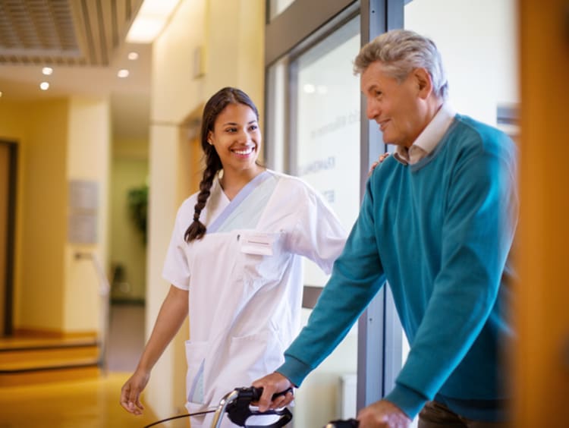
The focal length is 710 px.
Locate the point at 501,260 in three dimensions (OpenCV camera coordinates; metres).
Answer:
(0.36, 0.08, 1.17)

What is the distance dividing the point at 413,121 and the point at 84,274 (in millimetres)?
6919

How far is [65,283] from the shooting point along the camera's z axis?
7.51m

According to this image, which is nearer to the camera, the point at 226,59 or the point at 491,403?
the point at 491,403

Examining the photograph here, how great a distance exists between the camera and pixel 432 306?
1163 millimetres

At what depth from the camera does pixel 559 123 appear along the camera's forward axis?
523mm

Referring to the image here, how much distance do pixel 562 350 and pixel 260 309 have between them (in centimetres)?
150

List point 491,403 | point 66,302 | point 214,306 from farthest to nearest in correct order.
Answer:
point 66,302 > point 214,306 > point 491,403

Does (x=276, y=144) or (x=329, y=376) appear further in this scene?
(x=276, y=144)

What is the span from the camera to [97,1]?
3520 millimetres

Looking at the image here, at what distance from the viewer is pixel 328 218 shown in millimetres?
2002

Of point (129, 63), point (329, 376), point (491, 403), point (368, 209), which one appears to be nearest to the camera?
point (491, 403)

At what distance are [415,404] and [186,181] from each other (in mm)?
3781

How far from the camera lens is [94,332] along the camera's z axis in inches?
313

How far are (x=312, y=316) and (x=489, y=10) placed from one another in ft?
4.23

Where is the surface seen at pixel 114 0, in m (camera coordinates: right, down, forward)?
(-0.87, -1.09, 3.62)

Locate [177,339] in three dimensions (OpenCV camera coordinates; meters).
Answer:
(-0.63, 0.74, 4.21)

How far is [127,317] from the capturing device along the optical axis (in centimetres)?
1191

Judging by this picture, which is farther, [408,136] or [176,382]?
[176,382]

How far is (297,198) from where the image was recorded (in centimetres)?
200

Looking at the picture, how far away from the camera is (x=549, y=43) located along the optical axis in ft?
1.73

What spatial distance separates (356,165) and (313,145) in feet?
1.58

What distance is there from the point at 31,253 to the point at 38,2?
5.74ft
